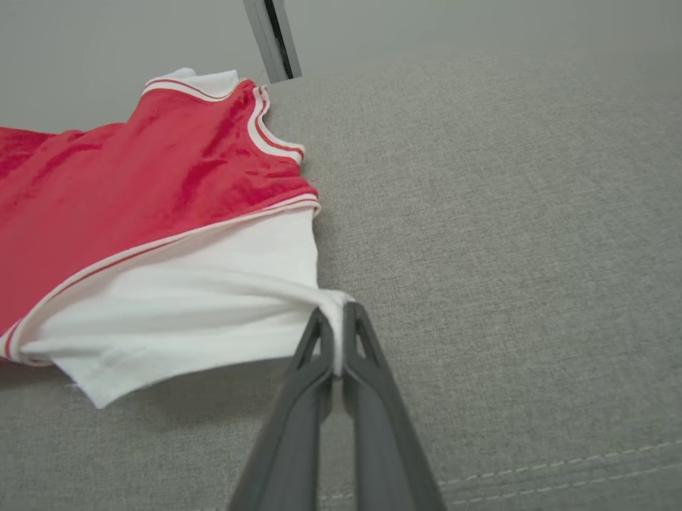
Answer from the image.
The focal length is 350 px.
- the spot at x=145, y=131 depth from viewpoint: 28.9 cm.
- the spot at x=526, y=178 camera depth: 19.1 cm.
- the spot at x=28, y=332 → the spot at x=526, y=178 length: 24.5 cm.
- the spot at x=145, y=213 z-depth: 19.8 cm.
